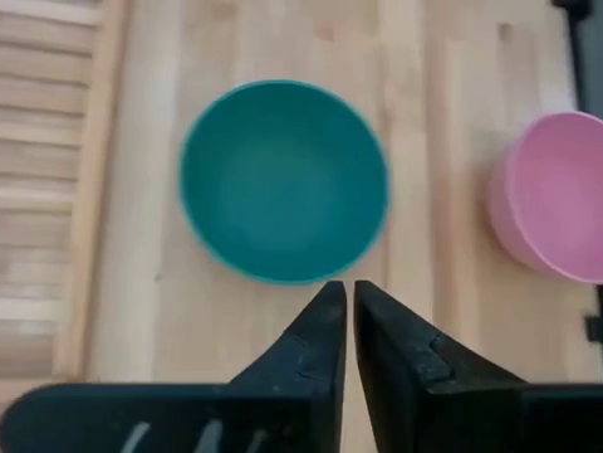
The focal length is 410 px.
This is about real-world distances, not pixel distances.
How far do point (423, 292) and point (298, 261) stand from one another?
0.416ft

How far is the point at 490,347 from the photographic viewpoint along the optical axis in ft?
1.206

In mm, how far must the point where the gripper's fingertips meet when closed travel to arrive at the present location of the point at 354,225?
209

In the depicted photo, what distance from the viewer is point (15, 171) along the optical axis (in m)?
0.312

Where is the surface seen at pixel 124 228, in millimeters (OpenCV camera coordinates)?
(-138, 1, 324)

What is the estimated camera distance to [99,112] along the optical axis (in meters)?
0.320

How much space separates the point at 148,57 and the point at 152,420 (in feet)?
1.246

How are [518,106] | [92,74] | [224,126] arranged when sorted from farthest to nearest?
[518,106], [92,74], [224,126]

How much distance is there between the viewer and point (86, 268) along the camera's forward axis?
29.5cm

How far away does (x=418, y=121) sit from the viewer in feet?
1.317

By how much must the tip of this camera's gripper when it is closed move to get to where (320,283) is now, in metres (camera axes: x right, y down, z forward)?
(0.003, 0.029, 0.238)

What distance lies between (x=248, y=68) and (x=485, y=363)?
36.2 centimetres

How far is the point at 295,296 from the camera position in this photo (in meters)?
0.341

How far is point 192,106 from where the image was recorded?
1.170ft

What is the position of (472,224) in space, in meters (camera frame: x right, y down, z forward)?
(0.168, -0.002, 0.390)

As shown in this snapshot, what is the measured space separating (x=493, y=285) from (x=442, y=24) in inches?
10.99

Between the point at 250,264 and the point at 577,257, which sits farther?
the point at 577,257

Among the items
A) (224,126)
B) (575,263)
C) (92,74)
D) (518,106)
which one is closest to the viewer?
(224,126)

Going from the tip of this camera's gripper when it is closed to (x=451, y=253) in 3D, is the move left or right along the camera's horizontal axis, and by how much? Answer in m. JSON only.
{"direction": "right", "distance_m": 0.128}

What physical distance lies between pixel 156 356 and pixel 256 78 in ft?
0.826

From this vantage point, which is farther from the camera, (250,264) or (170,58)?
(170,58)

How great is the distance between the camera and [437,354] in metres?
0.064

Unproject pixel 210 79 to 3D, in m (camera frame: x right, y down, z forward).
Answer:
(-0.081, -0.130, 0.365)

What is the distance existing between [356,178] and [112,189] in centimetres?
19.4

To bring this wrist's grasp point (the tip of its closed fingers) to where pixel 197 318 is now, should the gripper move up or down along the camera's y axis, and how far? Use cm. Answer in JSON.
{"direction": "down", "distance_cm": 5.2}

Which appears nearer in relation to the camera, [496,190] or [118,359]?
[118,359]

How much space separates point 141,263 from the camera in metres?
0.321
